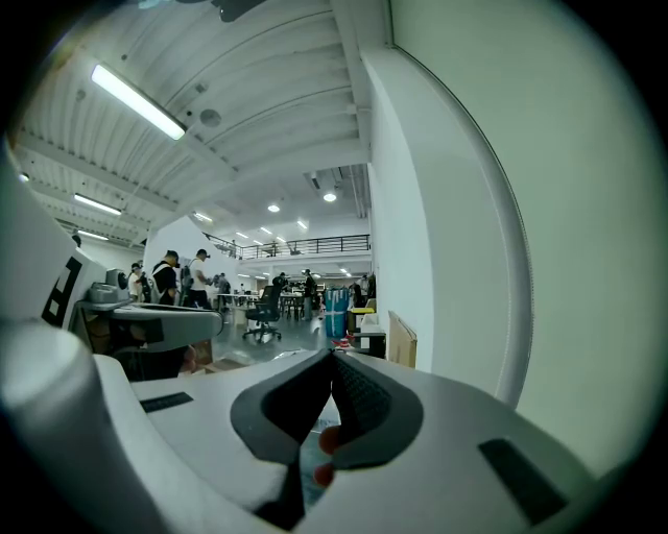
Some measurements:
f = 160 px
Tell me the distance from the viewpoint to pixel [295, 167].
roughly 183.6 centimetres
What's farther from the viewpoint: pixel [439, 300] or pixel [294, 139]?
pixel [294, 139]
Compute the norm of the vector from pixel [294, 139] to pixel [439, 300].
roughly 225.1 centimetres
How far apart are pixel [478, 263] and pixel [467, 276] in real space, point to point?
roughly 3.6 centimetres
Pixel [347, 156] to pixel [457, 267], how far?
roughly 200.8 centimetres
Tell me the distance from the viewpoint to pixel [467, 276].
roughly 22.5 centimetres
